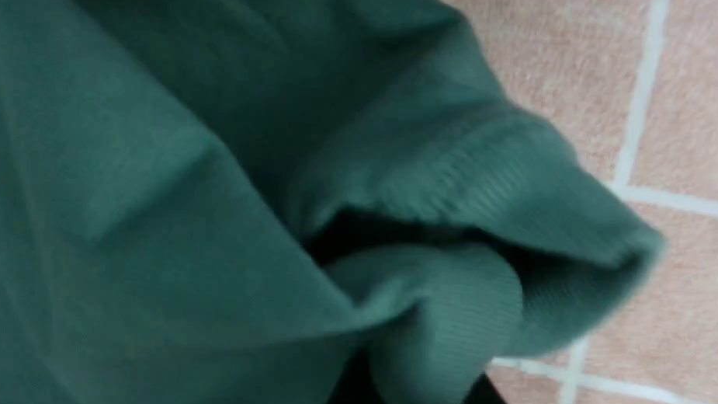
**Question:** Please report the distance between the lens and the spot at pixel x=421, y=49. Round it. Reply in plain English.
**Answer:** I'd say 13 cm.

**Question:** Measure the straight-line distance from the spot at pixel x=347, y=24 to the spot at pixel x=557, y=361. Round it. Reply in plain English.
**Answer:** Roughly 8 cm.

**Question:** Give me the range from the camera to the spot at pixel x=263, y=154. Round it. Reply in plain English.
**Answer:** 13 cm, roughly.

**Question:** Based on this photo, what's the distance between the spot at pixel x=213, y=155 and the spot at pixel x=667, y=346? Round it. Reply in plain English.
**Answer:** About 9 cm, straight-line.

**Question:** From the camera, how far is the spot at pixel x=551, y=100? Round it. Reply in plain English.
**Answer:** 13 cm.

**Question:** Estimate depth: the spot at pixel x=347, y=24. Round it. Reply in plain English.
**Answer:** Depth: 13 cm.

